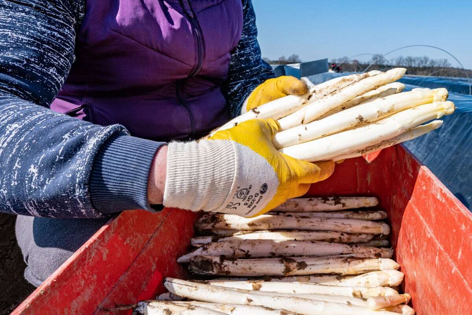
Is the gap between the camera and the bundle of white asparagus at column 351, row 117 smaller than 700 millimeters? Format: JSON
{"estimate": true}
Estimate, in the real 3D scene, the distance from the ribbed knit cuff at column 122, row 173 to the bundle of white asparagus at column 351, row 117. I need it in millimetres. Format: JSON
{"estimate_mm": 230}
What's the distance from my viewpoint to the ribbed knit cuff at column 122, row 173? I need it in millimetres. Format: JSON
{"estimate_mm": 347}
dist the white asparagus spear at column 281, row 249 to the yellow rubber glove at column 266, row 170? I need it in millimetres. Format: JSON
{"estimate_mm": 146}
What's the as-the-crow-flies distance from the surface at column 289, row 113 to the surface at column 131, row 153? I need it in millimetres. Format: JSON
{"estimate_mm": 209}
Please estimate how far the surface at column 85, row 201 lies from the surface at column 111, row 270. I need it in millimetres. Format: JSON
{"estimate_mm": 79}
